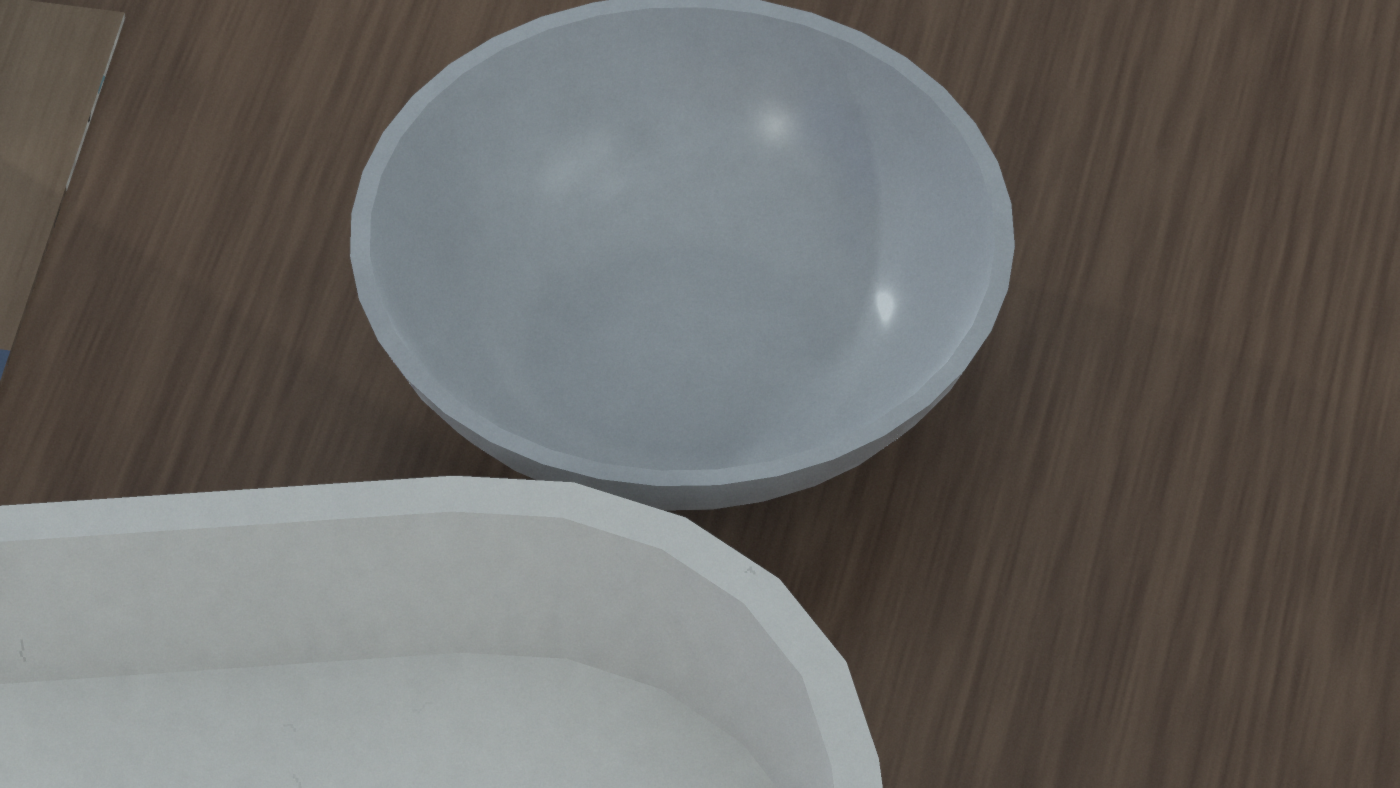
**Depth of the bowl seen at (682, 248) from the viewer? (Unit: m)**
0.836 metres.

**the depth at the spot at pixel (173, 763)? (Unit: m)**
0.770 metres.

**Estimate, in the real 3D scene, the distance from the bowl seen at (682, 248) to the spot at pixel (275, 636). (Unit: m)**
0.103 metres.

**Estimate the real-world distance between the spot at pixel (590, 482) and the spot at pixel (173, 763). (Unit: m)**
0.074 metres.

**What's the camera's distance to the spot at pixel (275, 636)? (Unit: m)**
0.776 metres.

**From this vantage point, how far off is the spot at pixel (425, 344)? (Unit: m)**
0.806 metres.

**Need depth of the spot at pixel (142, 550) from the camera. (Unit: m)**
0.759 metres.

